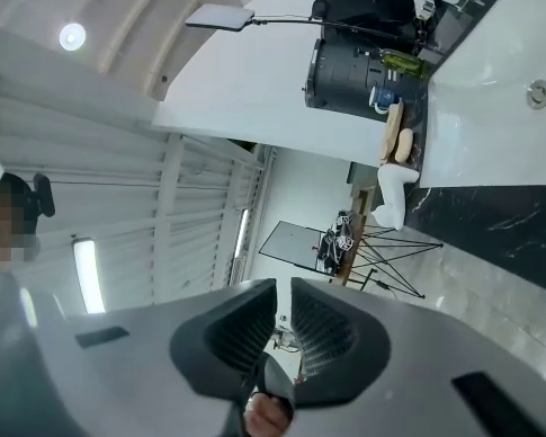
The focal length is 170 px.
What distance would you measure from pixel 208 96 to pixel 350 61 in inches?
73.26

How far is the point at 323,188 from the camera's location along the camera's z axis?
476.8cm

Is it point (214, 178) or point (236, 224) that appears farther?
point (236, 224)

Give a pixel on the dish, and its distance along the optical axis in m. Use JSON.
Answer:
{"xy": [393, 193], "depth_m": 0.349}

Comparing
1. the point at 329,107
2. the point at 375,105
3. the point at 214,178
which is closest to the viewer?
the point at 375,105

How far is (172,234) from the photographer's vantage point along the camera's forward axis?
2.485 metres

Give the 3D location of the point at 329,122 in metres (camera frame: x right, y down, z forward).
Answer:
(0.354, -0.601, 0.931)

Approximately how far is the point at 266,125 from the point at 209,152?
200.7 centimetres

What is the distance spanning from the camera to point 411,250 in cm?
146.9

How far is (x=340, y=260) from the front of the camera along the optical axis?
4.565ft

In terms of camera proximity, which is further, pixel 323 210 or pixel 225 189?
pixel 323 210

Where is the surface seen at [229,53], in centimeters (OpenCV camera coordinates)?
(-68.6, -237.9, 178.3)

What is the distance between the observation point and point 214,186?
3.169 metres

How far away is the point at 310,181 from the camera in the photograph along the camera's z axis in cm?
483.5

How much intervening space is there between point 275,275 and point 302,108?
203.34 inches

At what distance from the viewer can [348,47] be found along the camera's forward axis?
872 mm

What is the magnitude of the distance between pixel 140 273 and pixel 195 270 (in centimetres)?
140.3

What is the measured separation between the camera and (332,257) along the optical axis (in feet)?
4.483
